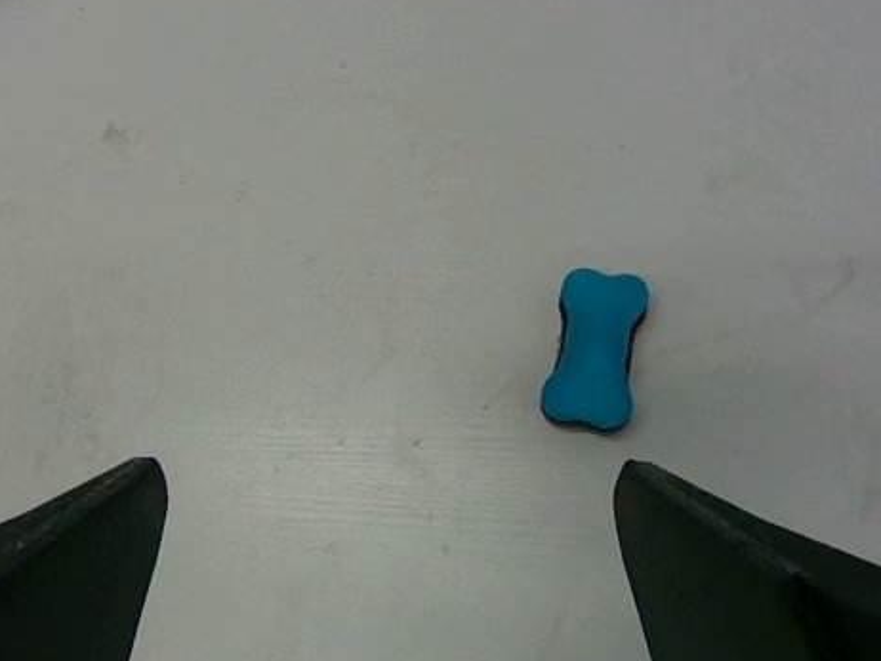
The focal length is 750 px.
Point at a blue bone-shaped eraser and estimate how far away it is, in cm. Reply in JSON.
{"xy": [597, 351], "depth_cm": 32.5}
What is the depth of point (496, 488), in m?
0.339
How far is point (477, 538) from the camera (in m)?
0.335
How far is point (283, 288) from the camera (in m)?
0.387
